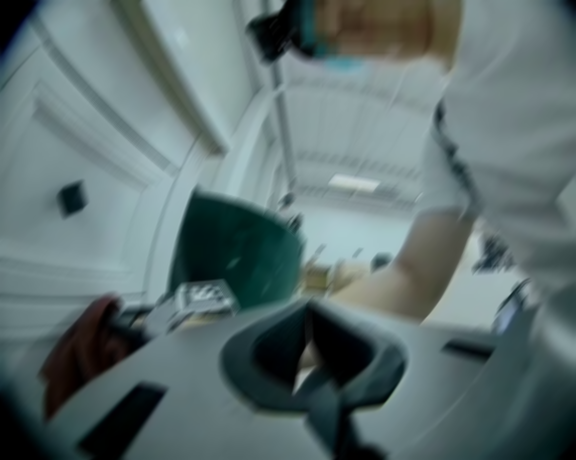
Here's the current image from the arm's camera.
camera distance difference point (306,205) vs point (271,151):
1.88 m
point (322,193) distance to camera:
4.34 m
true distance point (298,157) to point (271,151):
0.94 m
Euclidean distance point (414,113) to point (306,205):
3.37 m
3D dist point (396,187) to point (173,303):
4.51 m
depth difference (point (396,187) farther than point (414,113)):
1.95 m
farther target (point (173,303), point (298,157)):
point (298,157)
